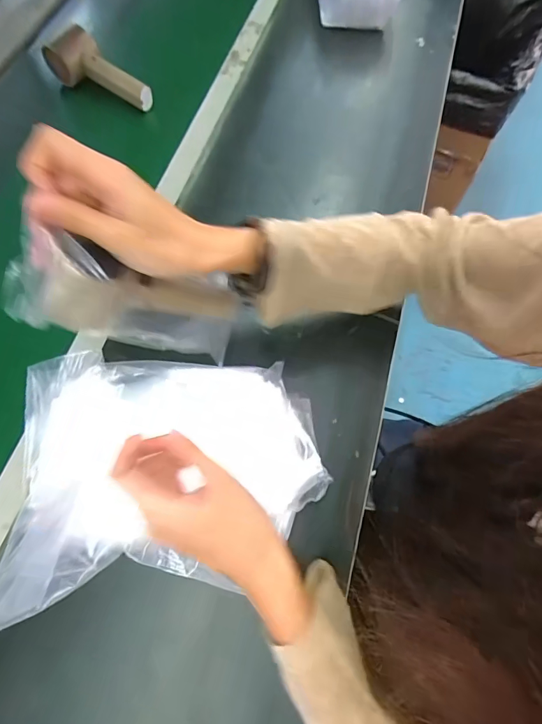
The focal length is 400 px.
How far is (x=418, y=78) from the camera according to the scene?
0.669 metres

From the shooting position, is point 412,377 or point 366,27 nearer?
point 366,27

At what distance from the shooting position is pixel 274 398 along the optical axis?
1.395 feet

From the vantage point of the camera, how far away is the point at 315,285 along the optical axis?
350 millimetres

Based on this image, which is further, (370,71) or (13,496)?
(370,71)

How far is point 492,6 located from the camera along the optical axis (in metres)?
1.026

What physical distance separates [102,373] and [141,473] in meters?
0.180

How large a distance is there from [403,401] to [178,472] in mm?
1049

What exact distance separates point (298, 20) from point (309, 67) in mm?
82

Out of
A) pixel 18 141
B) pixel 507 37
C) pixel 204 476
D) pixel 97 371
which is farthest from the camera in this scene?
pixel 18 141

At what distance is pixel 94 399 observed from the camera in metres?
0.392

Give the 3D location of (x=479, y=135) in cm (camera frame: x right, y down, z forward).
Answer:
(49.8, -54.1, 95.1)

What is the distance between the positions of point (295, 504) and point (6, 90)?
4.540 feet

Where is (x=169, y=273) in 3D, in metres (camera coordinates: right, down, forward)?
(-0.073, -0.063, 0.286)

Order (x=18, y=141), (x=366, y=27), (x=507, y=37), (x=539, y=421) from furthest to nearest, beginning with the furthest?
1. (x=18, y=141)
2. (x=507, y=37)
3. (x=366, y=27)
4. (x=539, y=421)

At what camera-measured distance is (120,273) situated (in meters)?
0.289

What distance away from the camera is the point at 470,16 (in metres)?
1.017

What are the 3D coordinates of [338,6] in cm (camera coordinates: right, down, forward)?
(10.6, -55.1, 61.9)

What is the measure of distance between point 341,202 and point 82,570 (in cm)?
51.0

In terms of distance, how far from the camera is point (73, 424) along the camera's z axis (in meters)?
0.378

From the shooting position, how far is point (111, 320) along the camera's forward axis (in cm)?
31.2

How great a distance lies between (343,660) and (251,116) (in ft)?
2.087
